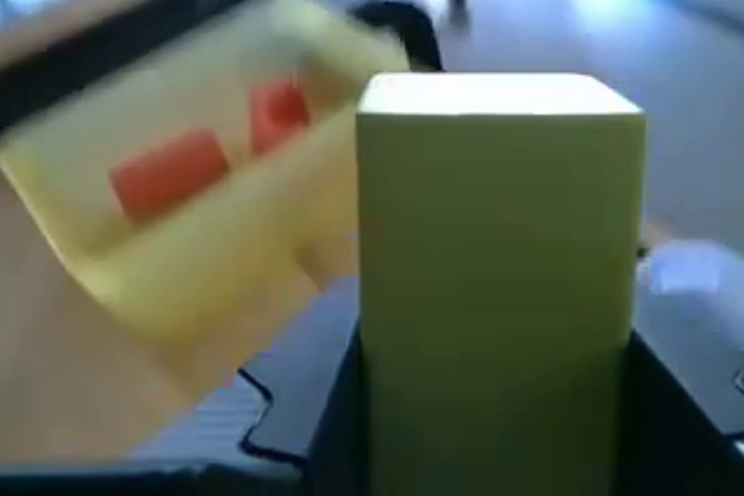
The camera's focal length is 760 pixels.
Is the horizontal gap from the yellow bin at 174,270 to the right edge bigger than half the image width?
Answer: yes
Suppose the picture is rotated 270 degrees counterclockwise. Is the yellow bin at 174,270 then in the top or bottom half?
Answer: top
